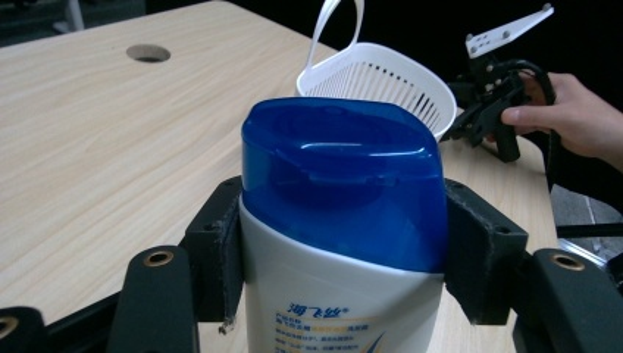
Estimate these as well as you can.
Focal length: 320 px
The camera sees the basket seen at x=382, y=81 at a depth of 32.6 cm.
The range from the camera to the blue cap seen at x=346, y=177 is 6.8 cm.
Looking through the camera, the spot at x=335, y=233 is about 7.1 cm away.
